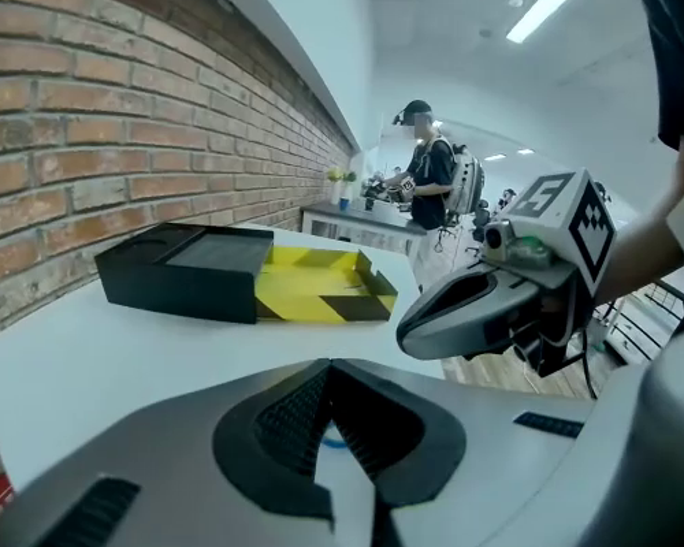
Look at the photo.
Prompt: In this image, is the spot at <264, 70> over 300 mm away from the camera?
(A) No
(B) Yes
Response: (B) Yes

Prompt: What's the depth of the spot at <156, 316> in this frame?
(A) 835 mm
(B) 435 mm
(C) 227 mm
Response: (C) 227 mm

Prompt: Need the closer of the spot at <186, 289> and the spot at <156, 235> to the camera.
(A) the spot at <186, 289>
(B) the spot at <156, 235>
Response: (A) the spot at <186, 289>

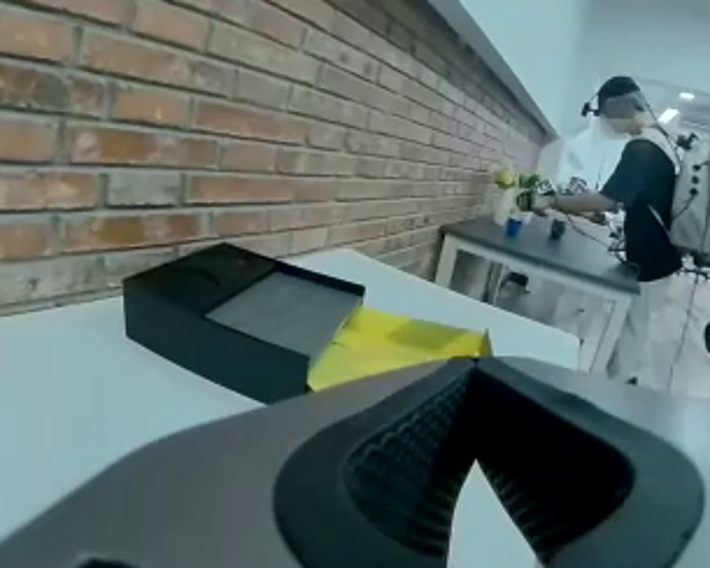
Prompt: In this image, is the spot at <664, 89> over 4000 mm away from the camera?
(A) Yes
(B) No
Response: (B) No

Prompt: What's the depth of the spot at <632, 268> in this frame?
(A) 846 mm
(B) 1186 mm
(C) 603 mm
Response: (B) 1186 mm

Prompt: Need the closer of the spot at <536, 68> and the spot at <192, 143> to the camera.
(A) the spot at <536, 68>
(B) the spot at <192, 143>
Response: (B) the spot at <192, 143>

